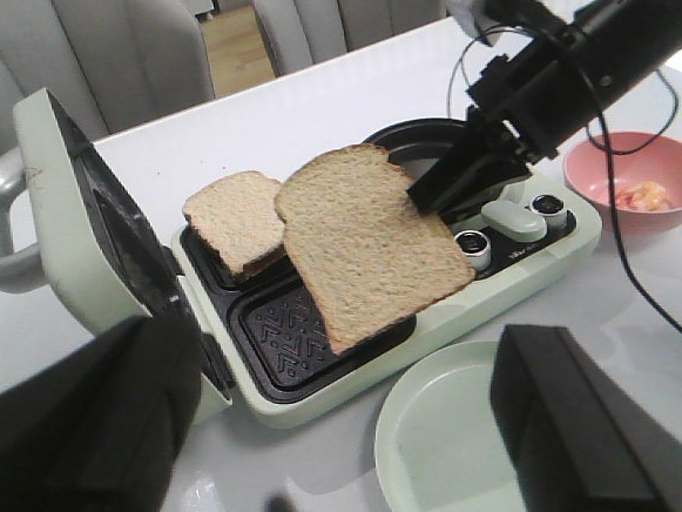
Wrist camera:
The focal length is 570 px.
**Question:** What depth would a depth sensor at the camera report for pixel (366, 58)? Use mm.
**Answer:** 934 mm from the camera.

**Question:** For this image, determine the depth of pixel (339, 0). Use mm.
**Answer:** Approximately 1390 mm.

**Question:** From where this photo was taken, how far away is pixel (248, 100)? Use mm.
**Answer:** The depth is 886 mm.

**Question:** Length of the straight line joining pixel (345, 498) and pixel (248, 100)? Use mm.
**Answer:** ~635 mm

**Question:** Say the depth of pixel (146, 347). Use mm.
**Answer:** It's about 100 mm away.

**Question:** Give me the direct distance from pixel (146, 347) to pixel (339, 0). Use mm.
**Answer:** 1440 mm

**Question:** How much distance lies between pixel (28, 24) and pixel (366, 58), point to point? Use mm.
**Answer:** I'd say 707 mm.

